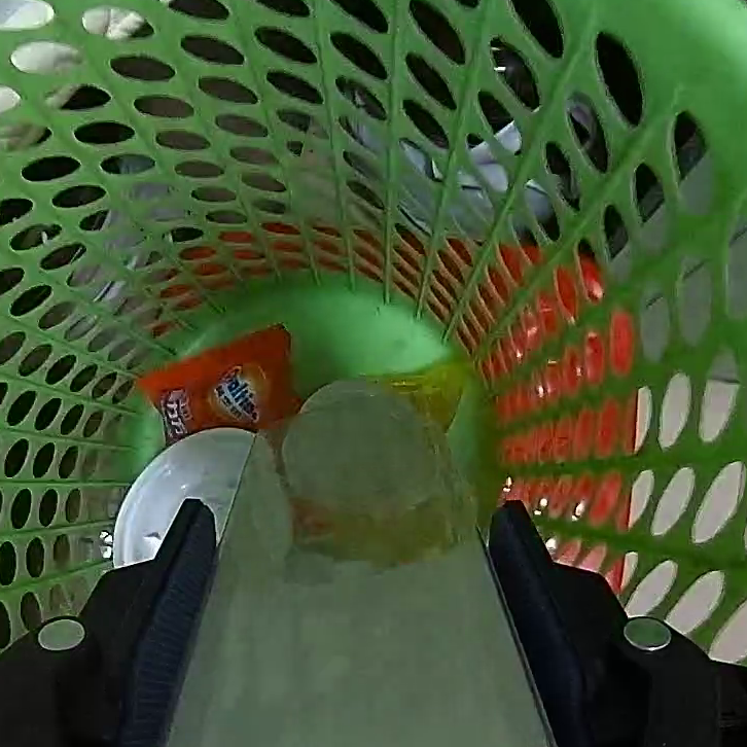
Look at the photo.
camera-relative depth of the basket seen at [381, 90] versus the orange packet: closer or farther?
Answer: closer
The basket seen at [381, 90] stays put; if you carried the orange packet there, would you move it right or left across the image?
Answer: right
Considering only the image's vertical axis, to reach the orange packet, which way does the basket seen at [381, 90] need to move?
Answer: down
